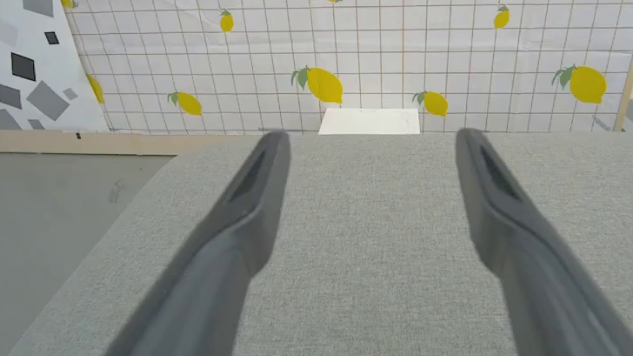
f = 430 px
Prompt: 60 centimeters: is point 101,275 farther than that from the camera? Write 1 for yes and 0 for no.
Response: 0

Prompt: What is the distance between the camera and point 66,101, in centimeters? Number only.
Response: 105

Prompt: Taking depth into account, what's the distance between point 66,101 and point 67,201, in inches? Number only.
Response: 9

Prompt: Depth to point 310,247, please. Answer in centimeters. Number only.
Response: 34

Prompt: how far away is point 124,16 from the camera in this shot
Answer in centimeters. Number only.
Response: 90

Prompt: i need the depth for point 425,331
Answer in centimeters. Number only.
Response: 27

